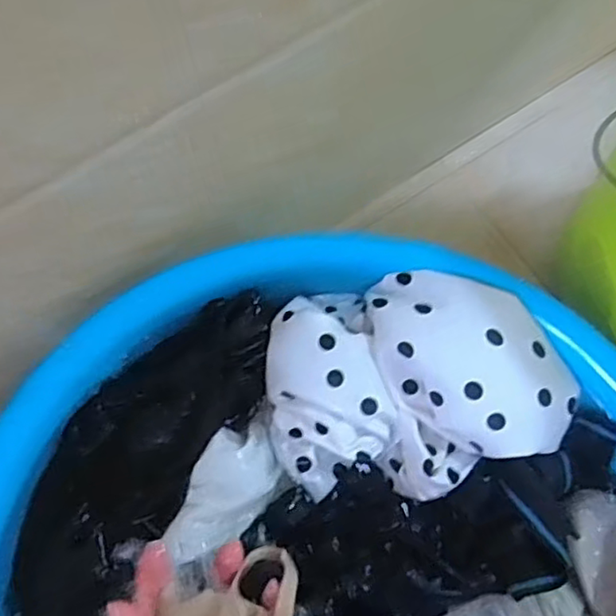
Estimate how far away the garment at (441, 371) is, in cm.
42.1
